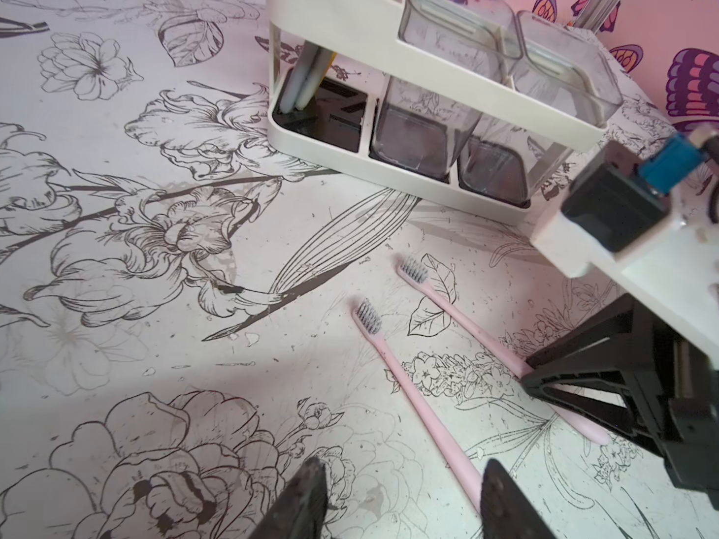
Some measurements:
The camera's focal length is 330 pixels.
To be in line with the toothbrush at (412,271), the fingertips should slide 0.5 cm right.
As far as I can tell, the toothbrush at (412,271) is 24.0 cm from the camera.
